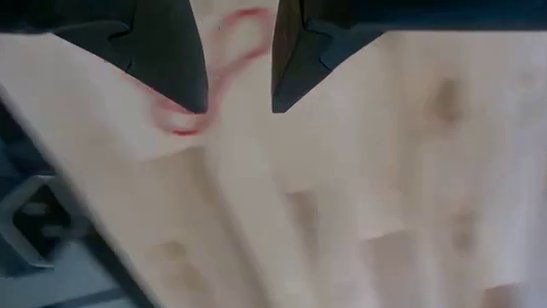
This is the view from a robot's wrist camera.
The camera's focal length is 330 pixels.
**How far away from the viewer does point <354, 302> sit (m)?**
about 0.298 m

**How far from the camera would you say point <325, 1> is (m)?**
about 0.042 m

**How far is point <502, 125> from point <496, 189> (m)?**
about 0.054 m

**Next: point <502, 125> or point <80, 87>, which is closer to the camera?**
point <80, 87>

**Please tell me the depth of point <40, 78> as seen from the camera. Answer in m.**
about 0.181 m

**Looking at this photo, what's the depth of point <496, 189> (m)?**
about 0.246 m

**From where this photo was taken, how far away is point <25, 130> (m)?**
about 0.195 m

